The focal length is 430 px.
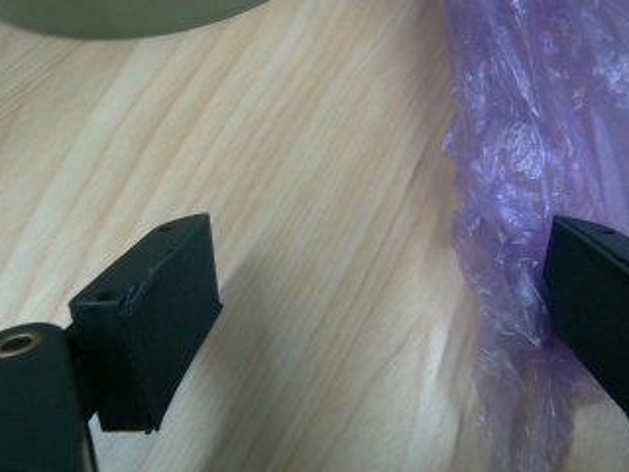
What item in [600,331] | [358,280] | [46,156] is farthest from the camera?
[46,156]

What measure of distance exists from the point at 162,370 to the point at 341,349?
0.040 m

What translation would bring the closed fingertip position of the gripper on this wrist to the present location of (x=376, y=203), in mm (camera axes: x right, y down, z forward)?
(-1, -16, 2)

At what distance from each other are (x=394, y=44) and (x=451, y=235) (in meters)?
0.074

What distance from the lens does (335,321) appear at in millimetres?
101

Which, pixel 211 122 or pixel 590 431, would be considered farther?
pixel 211 122

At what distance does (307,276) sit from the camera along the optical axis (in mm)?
106

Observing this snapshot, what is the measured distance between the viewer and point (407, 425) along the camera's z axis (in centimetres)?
9.0

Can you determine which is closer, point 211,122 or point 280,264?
point 280,264

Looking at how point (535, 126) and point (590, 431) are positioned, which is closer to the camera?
point (590, 431)

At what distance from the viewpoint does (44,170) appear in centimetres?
12.5

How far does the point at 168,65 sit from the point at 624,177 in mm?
137

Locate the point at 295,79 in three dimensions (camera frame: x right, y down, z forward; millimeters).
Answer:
(-6, -49, 135)

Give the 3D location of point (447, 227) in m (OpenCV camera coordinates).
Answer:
(0.033, -0.002, 0.105)

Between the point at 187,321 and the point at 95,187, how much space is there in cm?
6.0

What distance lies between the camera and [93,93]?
13.6cm

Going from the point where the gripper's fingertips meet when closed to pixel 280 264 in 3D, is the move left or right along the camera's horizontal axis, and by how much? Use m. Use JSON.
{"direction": "left", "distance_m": 0.026}

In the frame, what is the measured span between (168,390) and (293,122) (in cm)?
8.2

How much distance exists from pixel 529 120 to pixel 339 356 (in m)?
0.081

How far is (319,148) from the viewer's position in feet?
0.404

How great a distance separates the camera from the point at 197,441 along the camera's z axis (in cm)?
9.2

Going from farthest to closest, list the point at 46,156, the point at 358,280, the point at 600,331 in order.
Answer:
the point at 46,156, the point at 358,280, the point at 600,331

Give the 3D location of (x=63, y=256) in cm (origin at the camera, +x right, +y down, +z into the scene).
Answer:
(-6.3, 0.5, 11.2)

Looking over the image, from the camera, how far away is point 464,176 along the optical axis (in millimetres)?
106

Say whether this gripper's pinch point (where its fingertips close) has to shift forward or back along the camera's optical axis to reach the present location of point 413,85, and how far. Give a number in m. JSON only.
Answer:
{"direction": "forward", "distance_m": 0.020}

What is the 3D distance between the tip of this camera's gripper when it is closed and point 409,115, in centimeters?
4.8

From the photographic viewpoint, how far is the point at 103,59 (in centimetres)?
14.2
